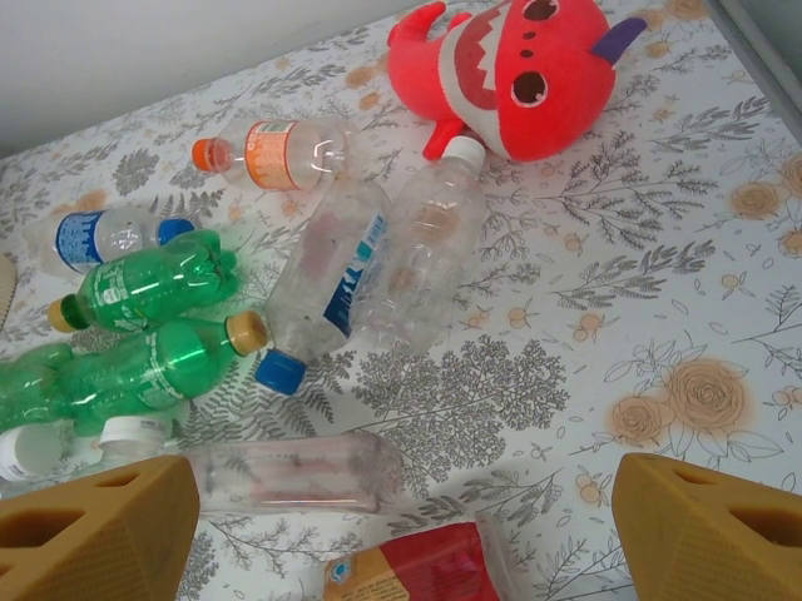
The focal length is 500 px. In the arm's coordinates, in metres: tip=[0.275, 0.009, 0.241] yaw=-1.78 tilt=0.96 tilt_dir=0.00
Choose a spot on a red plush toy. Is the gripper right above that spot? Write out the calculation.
Red plush toy: at (514, 69)
Where the gripper would land: (516, 528)
Offset right in the picture: about 0.036 m
Offset up in the picture: about 0.274 m
Picture right, in the arm's axes = (cos(yaw), sin(yaw)) = (cos(-1.78), sin(-1.78)) = (-0.208, -0.978)
Picture up, in the arm's axes = (-sin(yaw), cos(yaw)) = (0.978, -0.208)
Move = offset right * picture right + offset up * picture up = 0.036 * (-0.208, -0.978) + 0.274 * (0.978, -0.208) = (0.260, -0.092) m
Goal = tip + move = (0.275, 0.009) + (0.260, -0.092) = (0.535, -0.083) m
Distance to move = sqrt(0.260^2 + (-0.092)^2) = 0.276 m
Lined up (within 0.02 m)? 0.276 >= 0.02, so no
